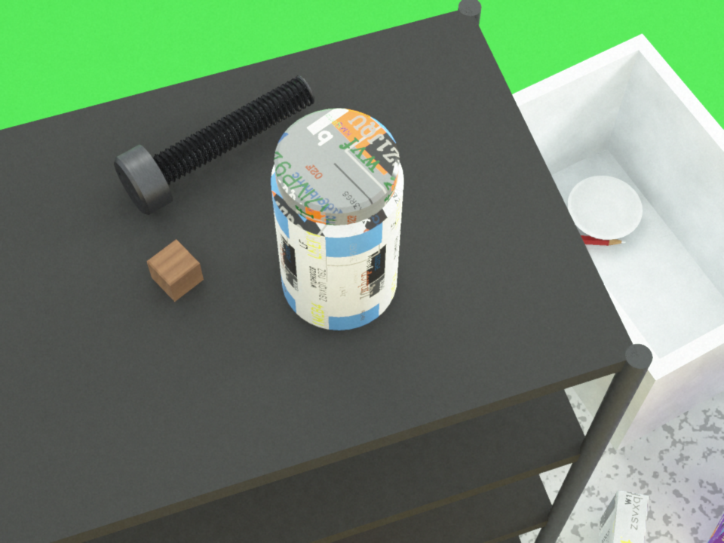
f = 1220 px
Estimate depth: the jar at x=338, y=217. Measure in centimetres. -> 57.1 centimeters
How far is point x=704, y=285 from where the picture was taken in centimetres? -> 122.6 centimeters
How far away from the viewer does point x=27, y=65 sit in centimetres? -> 237.6 centimeters
